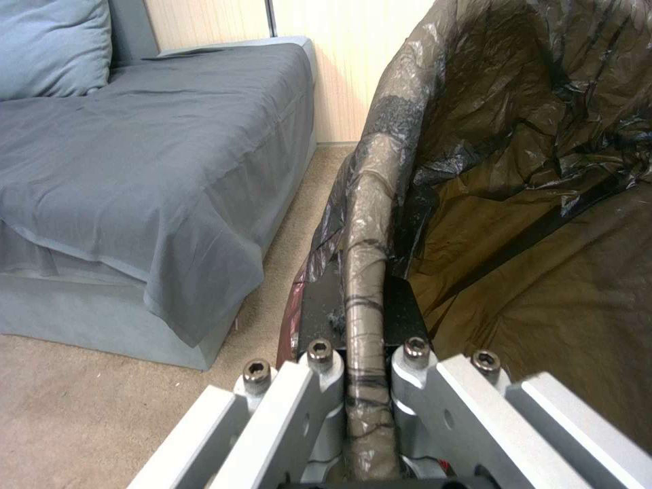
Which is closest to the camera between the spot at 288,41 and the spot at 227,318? The spot at 227,318.
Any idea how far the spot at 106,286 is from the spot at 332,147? 0.794 m.
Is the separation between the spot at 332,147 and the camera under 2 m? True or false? True.
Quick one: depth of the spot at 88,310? 0.611 m.
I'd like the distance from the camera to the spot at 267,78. 0.773 m.
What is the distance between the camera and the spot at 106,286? 0.550 m.
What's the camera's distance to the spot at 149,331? 0.601 m.
